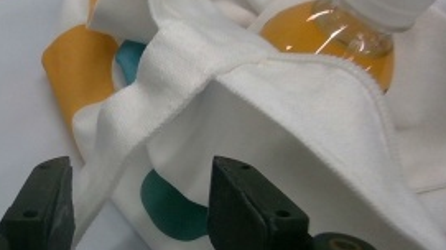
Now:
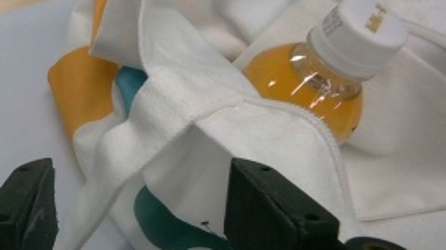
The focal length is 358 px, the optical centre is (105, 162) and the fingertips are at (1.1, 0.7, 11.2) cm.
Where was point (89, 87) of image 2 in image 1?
[88, 67]
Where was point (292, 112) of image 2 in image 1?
[327, 64]
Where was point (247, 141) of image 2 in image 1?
[280, 95]
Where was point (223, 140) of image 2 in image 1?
[250, 95]
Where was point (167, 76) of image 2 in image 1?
[180, 28]
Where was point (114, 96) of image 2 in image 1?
[115, 75]
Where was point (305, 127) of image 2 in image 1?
[345, 78]
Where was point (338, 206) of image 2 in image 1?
[387, 170]
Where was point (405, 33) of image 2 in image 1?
out of view
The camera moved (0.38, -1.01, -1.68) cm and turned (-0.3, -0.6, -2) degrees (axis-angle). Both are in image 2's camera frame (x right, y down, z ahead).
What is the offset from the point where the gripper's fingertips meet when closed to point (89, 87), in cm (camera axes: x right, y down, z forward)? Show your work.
In image 1: (88, 67)
Lens distortion: small
Corrected for the turn = (88, 67) rotated by (0.3, 0.6, 2) degrees = (95, 65)
Shift in y = 65 - 87 = -22 px
Pixels from centre = 65 - 162 = -97 px
Depth = (focal length × move down - pixels from centre × move ahead) / shift = (358 × (-1.01) - (-97) × (-1.68)) / (-22) = (-361.58 - 162.96) / (-22) = -524.54 / (-22) = 23.8 cm
Right of the camera = (x - centre x) × depth / focal length = (89 - 105) × 23.8 / 358 = -1.1 cm
Down from the camera = (y - centre y) × depth / focal length = (87 - 162) × 23.8 / 358 = -5.0 cm
From the fingertips = (right, down, depth) - fingertips = (-1.1, -5.0, 23.8) - (1.1, 0.7, 11.2) = (-2.2, -5.7, 12.6) cm
If I closed now, would that point be between the fingertips? no
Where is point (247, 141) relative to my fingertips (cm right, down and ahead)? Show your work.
In image 1: (280, 95)
Lens distortion: small
Corrected for the turn = (280, 95) rotated by (0.3, 0.6, 2) degrees = (287, 99)
Shift in y = 99 - 141 = -42 px
Pixels from centre = 99 - 162 = -63 px
Depth = (focal length × move down - pixels from centre × move ahead) / shift = (358 × (-1.01) - (-63) × (-1.68)) / (-42) = (-361.58 - 105.84) / (-42) = -467.42 / (-42) = 11.1 cm
Right of the camera = (x - centre x) × depth / focal length = (247 - 105) × 11.1 / 358 = 4.4 cm
Down from the camera = (y - centre y) × depth / focal length = (141 - 162) × 11.1 / 358 = -0.7 cm
From the fingertips = (right, down, depth) - fingertips = (4.4, -0.7, 11.1) - (1.1, 0.7, 11.2) = (3.3, -1.4, -0.1) cm
If I closed now, would that point be between the fingertips? maybe
